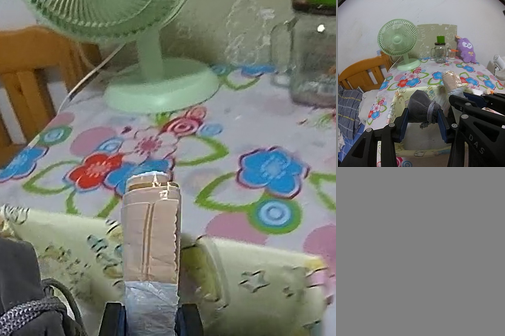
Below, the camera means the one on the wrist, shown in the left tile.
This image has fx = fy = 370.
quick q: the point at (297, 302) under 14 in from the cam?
Yes
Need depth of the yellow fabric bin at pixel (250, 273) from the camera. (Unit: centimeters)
It's about 17.0 cm away.
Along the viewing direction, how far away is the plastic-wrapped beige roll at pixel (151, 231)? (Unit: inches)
That's 4.4 in.
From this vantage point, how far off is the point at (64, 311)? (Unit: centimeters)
The point at (64, 311) sits about 12.9 cm away.
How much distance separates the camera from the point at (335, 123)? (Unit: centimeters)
43.2 cm, roughly.
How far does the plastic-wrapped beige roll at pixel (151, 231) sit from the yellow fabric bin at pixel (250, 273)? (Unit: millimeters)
Straight line: 79 mm.
